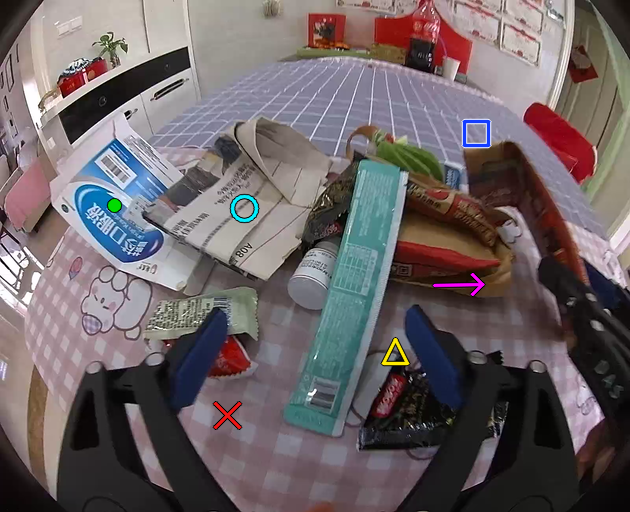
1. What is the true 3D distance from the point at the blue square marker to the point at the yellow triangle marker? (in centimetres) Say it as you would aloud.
forty centimetres
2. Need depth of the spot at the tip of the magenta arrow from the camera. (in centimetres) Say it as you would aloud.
twelve centimetres
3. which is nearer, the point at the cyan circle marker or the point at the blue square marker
the point at the cyan circle marker
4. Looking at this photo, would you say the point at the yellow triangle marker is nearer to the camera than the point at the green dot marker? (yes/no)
yes
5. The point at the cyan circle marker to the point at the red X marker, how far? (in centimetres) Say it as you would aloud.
thirteen centimetres
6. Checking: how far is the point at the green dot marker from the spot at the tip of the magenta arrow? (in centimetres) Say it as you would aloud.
twenty-nine centimetres
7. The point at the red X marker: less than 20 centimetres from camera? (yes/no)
yes
